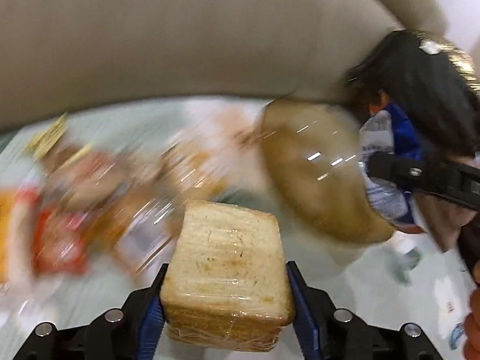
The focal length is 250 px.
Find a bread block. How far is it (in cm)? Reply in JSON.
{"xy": [225, 294], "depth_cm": 9.6}
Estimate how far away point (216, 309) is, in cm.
9.1
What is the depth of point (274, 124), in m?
0.338
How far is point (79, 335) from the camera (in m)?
0.067
